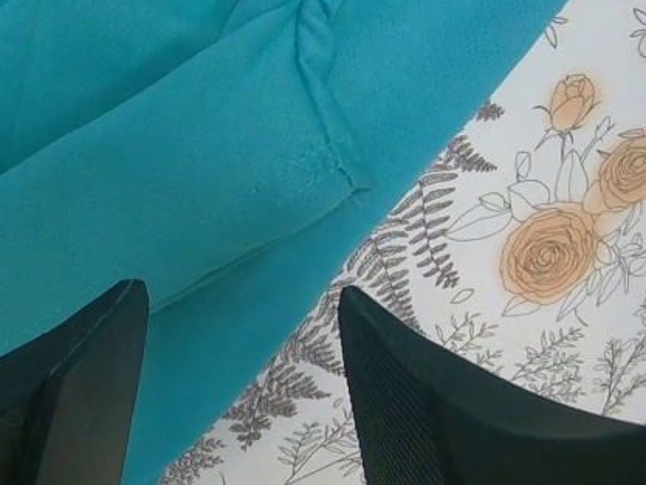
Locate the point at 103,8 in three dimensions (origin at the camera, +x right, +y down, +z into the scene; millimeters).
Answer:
(-58, -62, 153)

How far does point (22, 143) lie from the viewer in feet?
0.530

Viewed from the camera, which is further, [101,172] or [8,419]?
[101,172]

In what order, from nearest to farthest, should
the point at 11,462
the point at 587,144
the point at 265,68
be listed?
the point at 11,462 < the point at 265,68 < the point at 587,144

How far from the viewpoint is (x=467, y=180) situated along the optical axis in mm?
216

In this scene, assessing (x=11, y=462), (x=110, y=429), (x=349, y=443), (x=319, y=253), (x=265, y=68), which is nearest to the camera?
(x=11, y=462)

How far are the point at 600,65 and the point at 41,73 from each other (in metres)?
0.177

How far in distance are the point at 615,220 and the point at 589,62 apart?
2.49 inches

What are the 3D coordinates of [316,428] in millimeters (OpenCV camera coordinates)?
(-3, 73, 244)

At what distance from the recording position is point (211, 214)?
166 millimetres

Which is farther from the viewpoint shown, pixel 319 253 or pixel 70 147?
pixel 319 253

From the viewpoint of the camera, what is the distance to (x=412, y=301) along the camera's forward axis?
0.231 meters

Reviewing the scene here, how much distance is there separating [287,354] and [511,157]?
0.344 feet

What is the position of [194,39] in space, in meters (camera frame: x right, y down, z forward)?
(-0.035, -0.056, 0.162)

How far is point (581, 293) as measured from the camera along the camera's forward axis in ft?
0.824

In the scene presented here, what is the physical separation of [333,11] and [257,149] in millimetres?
40

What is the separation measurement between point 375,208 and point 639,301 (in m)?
0.130

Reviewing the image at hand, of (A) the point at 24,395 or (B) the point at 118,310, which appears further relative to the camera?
(B) the point at 118,310

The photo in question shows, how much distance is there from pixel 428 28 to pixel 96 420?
144 mm

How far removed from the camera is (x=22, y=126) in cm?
15.9

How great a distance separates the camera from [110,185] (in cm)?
15.9

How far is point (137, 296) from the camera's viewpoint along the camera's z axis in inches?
5.44

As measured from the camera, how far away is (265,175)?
161 mm
